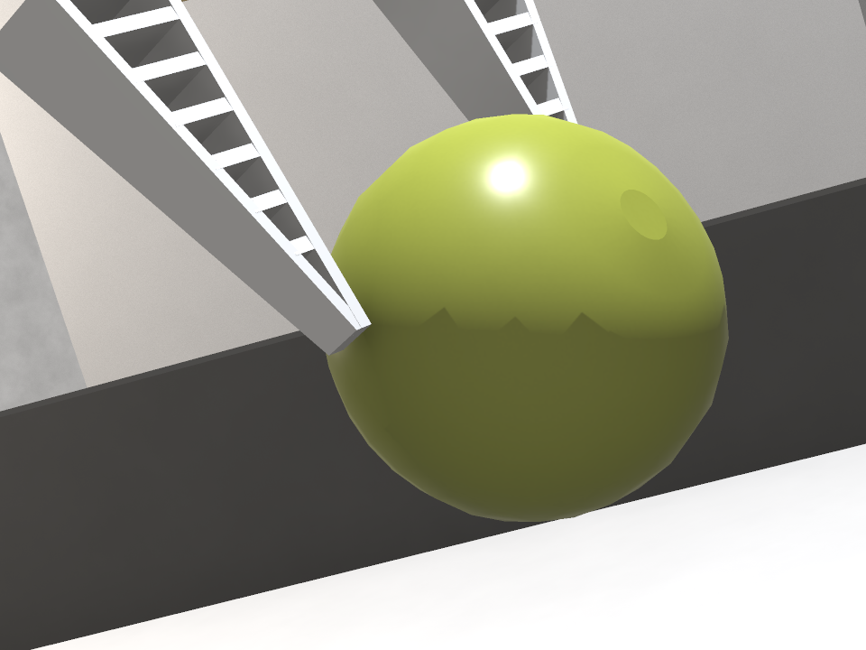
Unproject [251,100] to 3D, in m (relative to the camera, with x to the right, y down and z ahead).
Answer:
(-0.109, -0.134, 1.711)

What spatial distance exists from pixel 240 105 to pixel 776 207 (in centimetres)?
106.5

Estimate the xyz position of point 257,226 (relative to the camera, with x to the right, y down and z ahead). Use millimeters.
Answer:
(-33, -19, 542)

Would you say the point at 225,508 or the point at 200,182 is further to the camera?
the point at 225,508

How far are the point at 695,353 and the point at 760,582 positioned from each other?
2.903 feet

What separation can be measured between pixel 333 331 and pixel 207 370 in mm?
1135

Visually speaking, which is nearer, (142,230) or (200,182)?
(200,182)

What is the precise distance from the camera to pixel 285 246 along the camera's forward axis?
0.543 metres

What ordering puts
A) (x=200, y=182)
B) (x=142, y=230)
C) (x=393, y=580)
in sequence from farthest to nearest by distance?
(x=142, y=230)
(x=393, y=580)
(x=200, y=182)

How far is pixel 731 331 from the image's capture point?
1.612m

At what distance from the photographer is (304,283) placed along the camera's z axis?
544mm

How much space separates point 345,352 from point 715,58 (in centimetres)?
112.0

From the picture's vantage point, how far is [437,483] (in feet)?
1.838

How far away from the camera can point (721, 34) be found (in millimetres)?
1649

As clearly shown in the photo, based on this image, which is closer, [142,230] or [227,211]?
[227,211]

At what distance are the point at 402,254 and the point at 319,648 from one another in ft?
3.354

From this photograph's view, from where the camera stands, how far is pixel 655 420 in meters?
0.552

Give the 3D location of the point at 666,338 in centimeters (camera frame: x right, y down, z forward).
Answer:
(4.5, 0.2, 54.8)

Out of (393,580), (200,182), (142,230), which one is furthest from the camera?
(142,230)

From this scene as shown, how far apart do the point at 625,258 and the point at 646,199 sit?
0.018 meters

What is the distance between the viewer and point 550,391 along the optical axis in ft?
1.770

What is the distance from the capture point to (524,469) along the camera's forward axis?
54.9 centimetres

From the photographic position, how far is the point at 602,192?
551 millimetres
